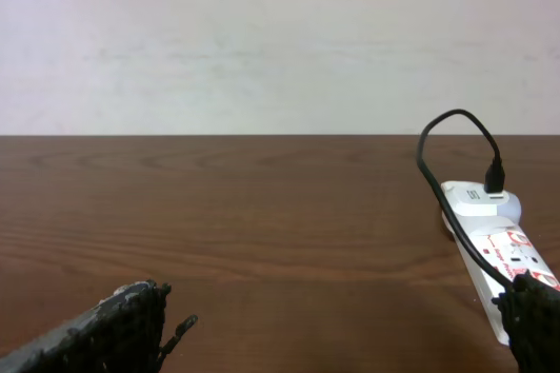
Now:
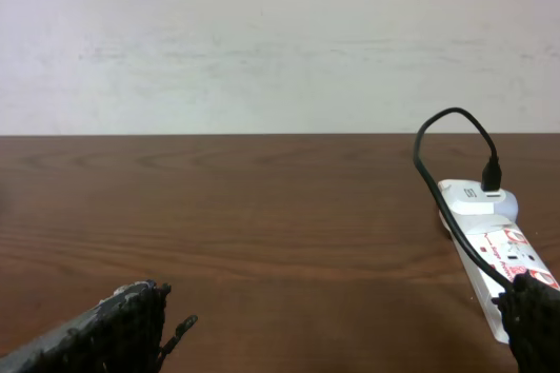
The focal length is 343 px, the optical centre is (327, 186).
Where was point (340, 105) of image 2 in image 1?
[343, 107]
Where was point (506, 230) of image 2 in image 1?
[510, 232]
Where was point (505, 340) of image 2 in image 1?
[506, 342]
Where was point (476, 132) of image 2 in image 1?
[479, 133]
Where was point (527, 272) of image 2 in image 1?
[528, 273]
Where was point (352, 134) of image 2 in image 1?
[354, 135]
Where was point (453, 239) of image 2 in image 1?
[456, 241]
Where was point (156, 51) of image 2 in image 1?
[159, 52]
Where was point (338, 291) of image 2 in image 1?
[340, 292]
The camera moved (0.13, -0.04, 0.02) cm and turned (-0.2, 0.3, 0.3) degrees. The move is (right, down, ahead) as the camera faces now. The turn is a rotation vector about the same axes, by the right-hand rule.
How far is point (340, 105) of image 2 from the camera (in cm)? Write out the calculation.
Match in image 1: (343, 107)
Lens distortion: small
Corrected for the turn = (343, 107) rotated by (0.2, -0.3, -0.3) degrees = (341, 106)
Parallax in x = 341 - 340 = 1 px, too small to triangulate
Estimated depth ≈ 59.9 cm
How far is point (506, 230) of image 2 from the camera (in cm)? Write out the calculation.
Match in image 1: (510, 232)
Lens distortion: small
Corrected for the turn = (510, 232) rotated by (0.2, -0.3, -0.3) degrees = (508, 230)
Parallax in x = 508 - 506 = 2 px, too small to triangulate
Estimated depth ≈ 34.1 cm
